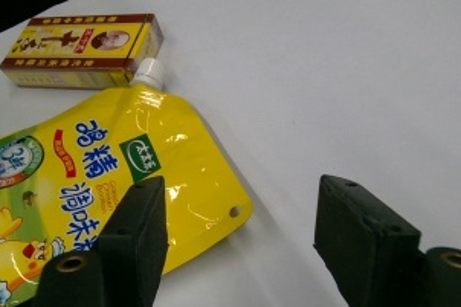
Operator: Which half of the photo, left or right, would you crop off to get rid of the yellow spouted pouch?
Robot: left
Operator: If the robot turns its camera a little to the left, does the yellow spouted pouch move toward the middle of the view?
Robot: yes
